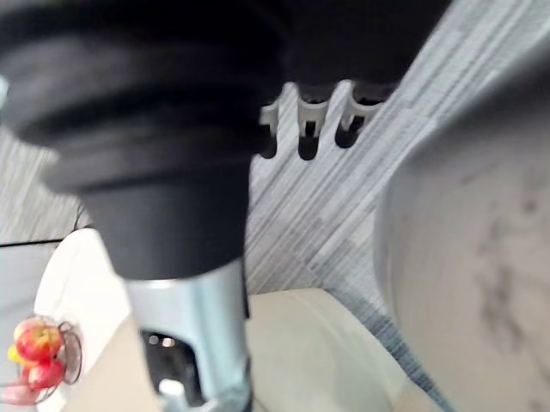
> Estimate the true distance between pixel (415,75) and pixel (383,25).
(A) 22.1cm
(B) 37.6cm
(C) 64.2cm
C
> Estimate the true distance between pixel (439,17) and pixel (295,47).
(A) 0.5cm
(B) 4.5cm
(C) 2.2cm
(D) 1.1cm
B
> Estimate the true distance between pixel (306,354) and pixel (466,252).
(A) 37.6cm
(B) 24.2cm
B
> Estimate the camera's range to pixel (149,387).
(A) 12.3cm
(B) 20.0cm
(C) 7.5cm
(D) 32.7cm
B
